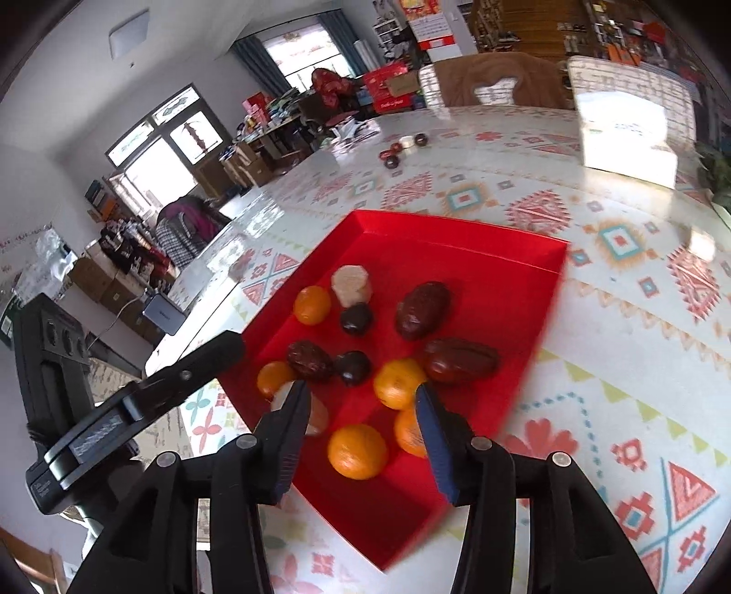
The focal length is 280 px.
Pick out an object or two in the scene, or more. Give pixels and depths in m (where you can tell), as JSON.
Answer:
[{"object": "orange", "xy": [357, 451], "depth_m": 0.146}, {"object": "red tray", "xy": [494, 247], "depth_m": 0.213}, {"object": "white tissue box", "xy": [626, 137]}]

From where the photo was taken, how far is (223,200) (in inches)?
155.75

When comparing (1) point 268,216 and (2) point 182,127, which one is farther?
(2) point 182,127

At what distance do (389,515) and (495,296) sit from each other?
0.172 metres

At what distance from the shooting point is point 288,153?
3643mm

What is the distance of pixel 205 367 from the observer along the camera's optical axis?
12.7 cm

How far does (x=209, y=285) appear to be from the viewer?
0.402 m

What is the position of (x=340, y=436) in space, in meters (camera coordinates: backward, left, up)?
(-0.157, 0.012, -0.072)

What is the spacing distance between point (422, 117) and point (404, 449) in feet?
2.440

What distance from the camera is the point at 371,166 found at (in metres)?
0.472

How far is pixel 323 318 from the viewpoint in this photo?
254mm

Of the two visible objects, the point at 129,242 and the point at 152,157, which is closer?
the point at 129,242

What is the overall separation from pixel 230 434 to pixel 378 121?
88.1 centimetres

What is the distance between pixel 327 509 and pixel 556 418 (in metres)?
0.149

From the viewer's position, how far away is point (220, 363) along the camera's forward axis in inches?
5.31

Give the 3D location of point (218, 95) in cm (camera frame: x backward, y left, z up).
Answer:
(-337.8, 255.5, 394.6)

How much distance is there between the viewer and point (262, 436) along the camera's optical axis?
0.082 m

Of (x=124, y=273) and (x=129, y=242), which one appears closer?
(x=124, y=273)
